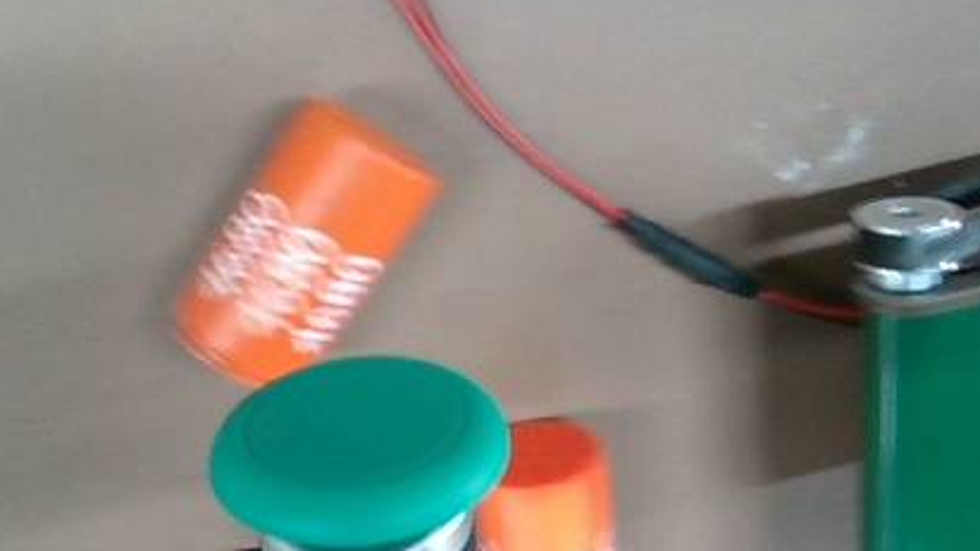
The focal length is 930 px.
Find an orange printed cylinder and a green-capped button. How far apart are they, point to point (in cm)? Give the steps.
Orange printed cylinder: at (335, 201), depth: about 25.6 cm
Green-capped button: at (351, 454), depth: about 11.9 cm
Gap across the image: about 5.5 cm
Depth gap = 25.6 - 11.9 = 13.7 cm
Distance = sqrt(gap across the image^2 + depth gap^2) = sqrt(5.5^2 + 13.7^2) = 14.8 cm
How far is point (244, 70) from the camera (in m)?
0.28
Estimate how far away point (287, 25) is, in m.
0.28
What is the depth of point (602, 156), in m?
0.30
